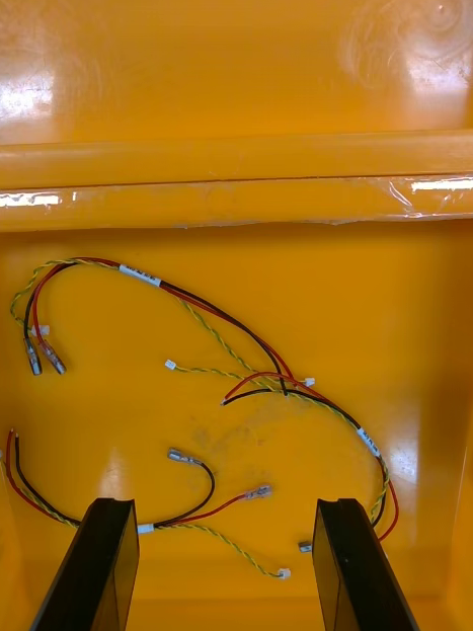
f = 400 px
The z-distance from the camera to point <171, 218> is 15.0 cm.
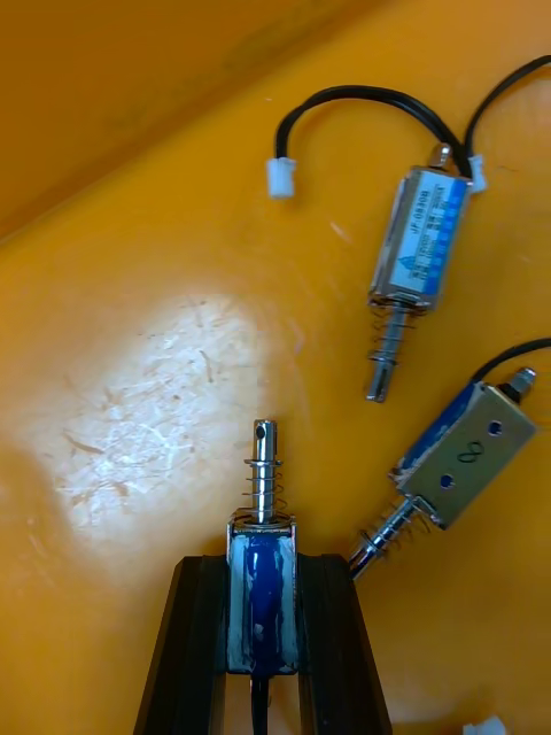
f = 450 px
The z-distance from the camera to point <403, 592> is 10.8 cm.
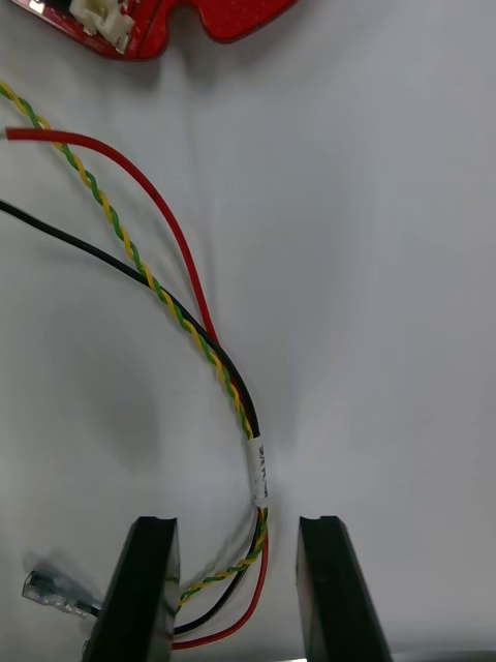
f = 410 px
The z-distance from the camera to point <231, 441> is 11.7 cm.
